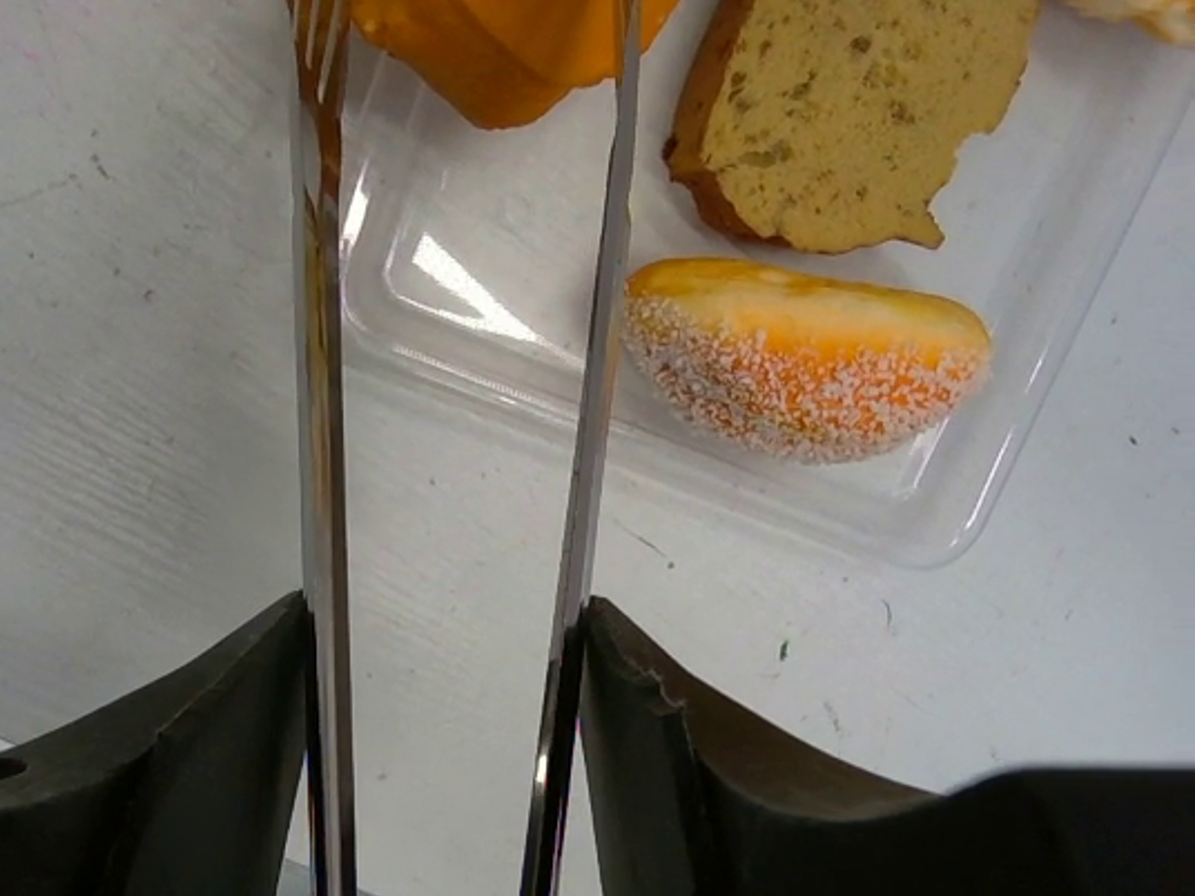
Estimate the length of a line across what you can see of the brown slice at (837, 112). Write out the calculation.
True size ≈ 10.0 cm
Opposite edges: (676, 112), (1004, 112)
Size in the image = 1004 − 676 = 328 px
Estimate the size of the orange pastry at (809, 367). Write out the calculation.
True size ≈ 9.5 cm
Opposite edges: (625, 334), (963, 396)
Size in the image = √((963 − 625)² + (396 − 334)²) = 344 px
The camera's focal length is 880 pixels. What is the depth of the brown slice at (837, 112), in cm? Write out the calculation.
Depth = focal length × true size ÷ size in the image = 880 × 10.0 ÷ 328 = 26.8 cm
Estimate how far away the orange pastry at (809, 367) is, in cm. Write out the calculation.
Depth = focal length × true size ÷ size in the image = 880 × 9.5 ÷ 344 = 24.3 cm
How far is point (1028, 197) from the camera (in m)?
0.30
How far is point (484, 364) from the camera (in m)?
0.27
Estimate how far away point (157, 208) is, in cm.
23.0
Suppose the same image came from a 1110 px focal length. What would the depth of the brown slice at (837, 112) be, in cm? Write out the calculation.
Depth = focal length × true size ÷ size in the image = 1110 × 10.0 ÷ 328 = 33.8 cm
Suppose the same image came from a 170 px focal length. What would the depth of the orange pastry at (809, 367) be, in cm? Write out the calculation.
Depth = focal length × true size ÷ size in the image = 170 × 9.5 ÷ 344 = 4.7 cm
